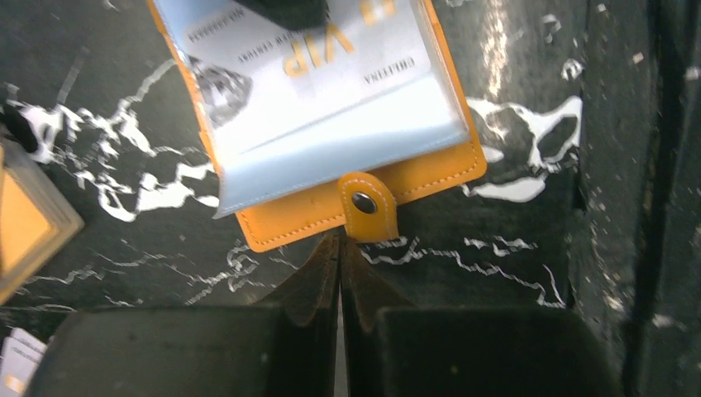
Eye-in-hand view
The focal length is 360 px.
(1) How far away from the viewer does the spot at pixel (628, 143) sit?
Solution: 5.5 inches.
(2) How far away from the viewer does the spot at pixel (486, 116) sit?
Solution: 5.4 inches.
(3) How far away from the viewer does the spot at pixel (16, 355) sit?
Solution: 7.2 inches.
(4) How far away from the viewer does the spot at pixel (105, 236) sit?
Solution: 7.1 inches.
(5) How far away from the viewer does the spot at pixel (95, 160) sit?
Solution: 6.8 inches.
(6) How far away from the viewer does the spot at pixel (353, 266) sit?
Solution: 4.2 inches.
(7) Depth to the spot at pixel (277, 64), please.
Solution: 5.3 inches.
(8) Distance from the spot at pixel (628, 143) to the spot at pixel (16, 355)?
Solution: 11.9 inches.
